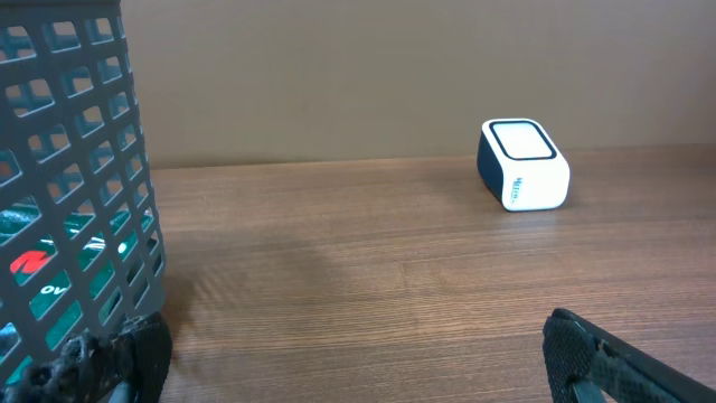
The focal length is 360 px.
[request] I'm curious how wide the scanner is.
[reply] I'd estimate 4.7 in.
